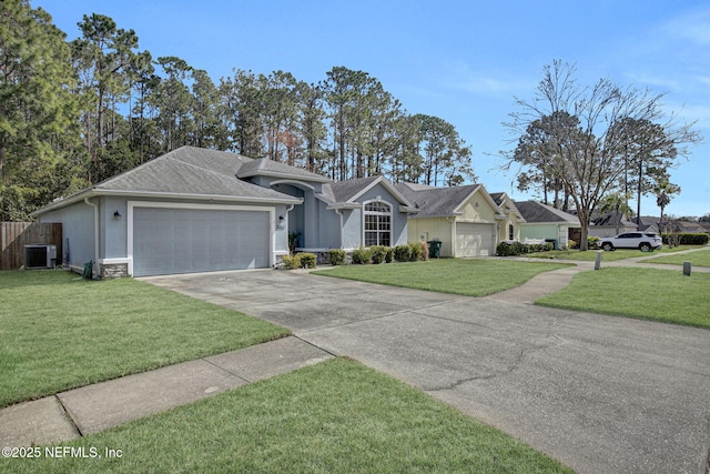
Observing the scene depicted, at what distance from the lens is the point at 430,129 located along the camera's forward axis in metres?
52.8

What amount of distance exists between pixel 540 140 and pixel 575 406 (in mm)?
32909

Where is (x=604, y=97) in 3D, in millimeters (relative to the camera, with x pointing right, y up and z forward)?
(17263, 9689, 26750)

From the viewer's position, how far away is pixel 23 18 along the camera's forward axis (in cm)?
2112

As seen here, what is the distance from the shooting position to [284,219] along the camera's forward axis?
16.1 metres

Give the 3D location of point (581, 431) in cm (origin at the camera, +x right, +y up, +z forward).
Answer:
(188, -161, 319)

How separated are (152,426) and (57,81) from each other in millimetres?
25902

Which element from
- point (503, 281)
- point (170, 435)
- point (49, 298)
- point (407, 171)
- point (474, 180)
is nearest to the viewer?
point (170, 435)

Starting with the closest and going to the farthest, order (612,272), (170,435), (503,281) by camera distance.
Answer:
(170,435) → (503,281) → (612,272)

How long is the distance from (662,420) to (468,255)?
22.6m

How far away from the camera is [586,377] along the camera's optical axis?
14.4 ft

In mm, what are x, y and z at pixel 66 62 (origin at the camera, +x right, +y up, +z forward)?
(-20745, 12503, 27703)

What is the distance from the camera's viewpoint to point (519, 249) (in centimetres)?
2772

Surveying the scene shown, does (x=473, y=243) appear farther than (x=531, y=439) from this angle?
Yes

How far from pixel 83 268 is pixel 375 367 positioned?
13236 millimetres

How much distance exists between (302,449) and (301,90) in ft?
134

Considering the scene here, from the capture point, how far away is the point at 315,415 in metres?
3.31

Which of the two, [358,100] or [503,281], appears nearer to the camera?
[503,281]

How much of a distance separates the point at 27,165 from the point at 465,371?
3126cm

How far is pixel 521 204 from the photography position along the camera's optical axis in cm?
3872

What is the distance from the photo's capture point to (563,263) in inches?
784

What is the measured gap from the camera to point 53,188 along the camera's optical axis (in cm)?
2477
